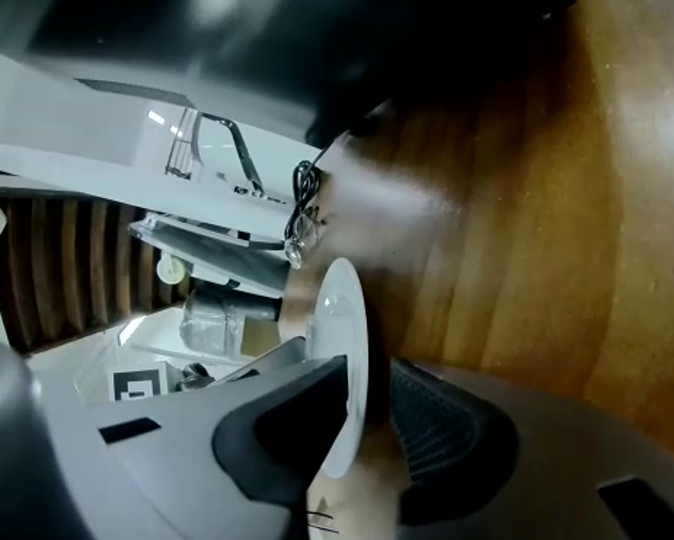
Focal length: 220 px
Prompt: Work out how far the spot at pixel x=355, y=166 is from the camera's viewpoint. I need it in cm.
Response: 24.3 centimetres

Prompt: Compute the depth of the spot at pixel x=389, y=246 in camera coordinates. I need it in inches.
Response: 5.9 inches

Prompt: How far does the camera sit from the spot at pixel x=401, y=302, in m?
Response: 0.129 metres

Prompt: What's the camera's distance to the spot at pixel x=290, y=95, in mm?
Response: 179 millimetres

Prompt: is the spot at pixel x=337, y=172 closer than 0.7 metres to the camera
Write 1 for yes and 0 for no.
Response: 1

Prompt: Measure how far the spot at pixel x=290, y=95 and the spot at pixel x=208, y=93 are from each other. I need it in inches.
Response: 4.8 inches

